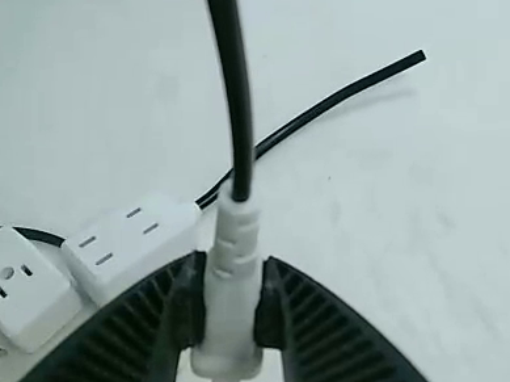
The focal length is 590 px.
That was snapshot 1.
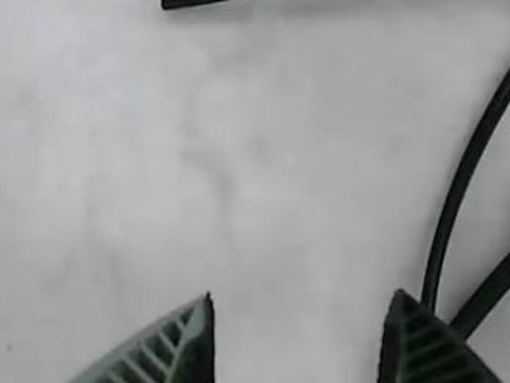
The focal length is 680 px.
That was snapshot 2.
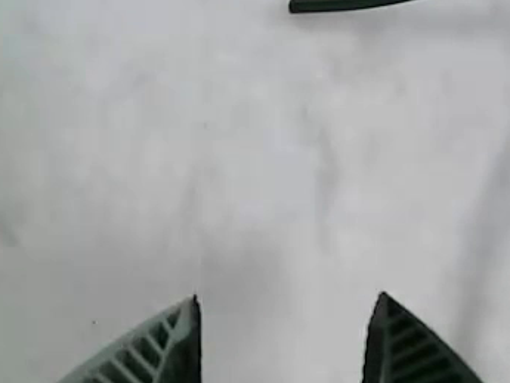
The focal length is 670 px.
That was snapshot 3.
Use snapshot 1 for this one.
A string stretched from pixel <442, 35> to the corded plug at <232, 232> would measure twenty-four centimetres.
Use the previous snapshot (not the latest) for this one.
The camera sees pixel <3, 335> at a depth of seventeen centimetres.
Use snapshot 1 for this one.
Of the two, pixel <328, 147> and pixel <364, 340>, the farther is pixel <328, 147>.
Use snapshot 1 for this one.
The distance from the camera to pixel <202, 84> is thirty-two centimetres.
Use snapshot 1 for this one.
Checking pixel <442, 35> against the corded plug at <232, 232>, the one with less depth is the corded plug at <232, 232>.
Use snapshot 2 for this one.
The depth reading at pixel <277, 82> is seventeen centimetres.
